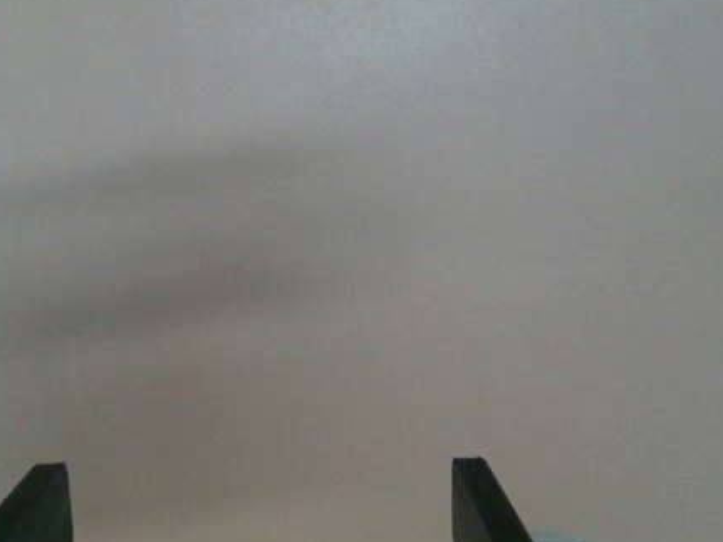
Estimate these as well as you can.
Which is closer to where the photo was taken from, the spot at pixel [688, 504] or the spot at pixel [445, 114]? Answer in a sentence.
I'd say the spot at pixel [445, 114].
Which is closer to where the photo was taken from, the spot at pixel [207, 128] or the spot at pixel [343, 458]? Answer in a sentence.
I'd say the spot at pixel [207, 128].
how far away is the spot at pixel [292, 230] from the camera in this shot
Tell me briefly.
55.4 cm or so.
Check whether the distance from the camera to the spot at pixel [126, 346] is below 140 cm.
Yes.
Estimate the distance between the camera and the spot at pixel [522, 299]. Answer in a sentence.
Its depth is about 59.0 cm.
